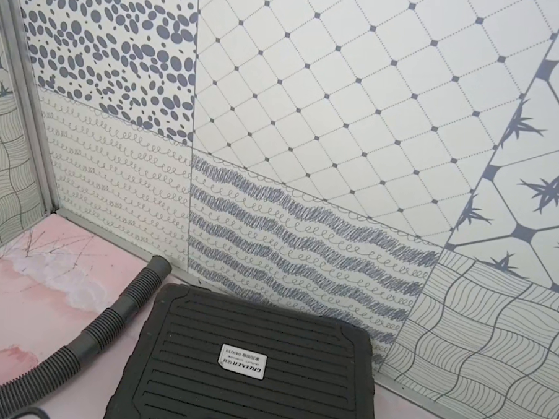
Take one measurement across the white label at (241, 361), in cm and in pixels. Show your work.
True span ≈ 7.0 cm
Edge pixels: (220, 355), (265, 368)
Span in pixels = √((265 - 220)² + (368 - 355)²) = 47 px
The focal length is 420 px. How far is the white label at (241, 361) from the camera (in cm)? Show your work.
Depth = focal length × true span / span in pixels = 420 × 7.0 / 47 = 62.6 cm
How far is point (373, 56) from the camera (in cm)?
49.6
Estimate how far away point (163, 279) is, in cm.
80.9
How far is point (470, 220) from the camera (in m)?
0.53
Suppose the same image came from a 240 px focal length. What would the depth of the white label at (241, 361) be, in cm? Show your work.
Depth = focal length × true span / span in pixels = 240 × 7.0 / 47 = 35.7 cm
